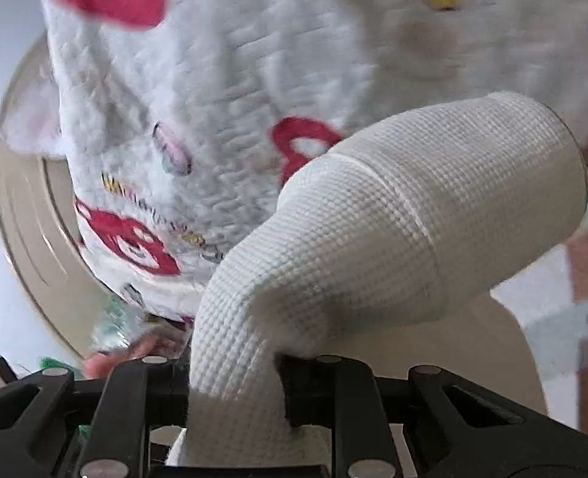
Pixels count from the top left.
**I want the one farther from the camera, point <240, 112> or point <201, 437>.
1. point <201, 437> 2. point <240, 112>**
2

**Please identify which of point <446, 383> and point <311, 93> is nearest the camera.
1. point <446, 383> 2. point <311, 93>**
1

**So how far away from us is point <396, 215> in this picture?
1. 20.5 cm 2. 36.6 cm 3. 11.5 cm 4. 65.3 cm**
3

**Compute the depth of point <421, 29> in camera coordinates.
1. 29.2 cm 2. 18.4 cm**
1

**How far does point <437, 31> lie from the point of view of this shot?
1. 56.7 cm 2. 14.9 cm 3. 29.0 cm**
3

